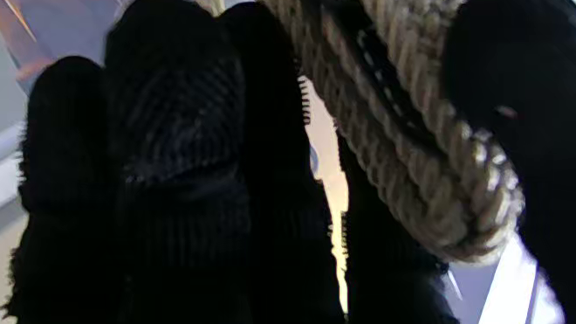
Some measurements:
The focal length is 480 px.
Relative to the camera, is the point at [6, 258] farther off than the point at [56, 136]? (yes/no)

yes

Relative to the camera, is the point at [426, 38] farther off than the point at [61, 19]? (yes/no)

no

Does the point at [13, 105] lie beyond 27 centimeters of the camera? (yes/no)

yes

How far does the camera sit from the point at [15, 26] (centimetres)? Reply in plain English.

That's 37 centimeters.

